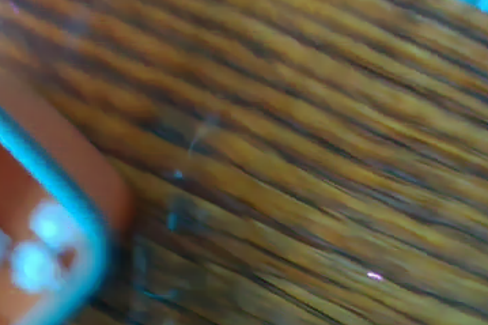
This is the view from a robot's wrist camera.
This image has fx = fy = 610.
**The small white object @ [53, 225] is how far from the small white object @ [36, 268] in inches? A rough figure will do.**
The straight-line distance between the small white object @ [36, 268] and the small white object @ [53, 225] is 1 inch.

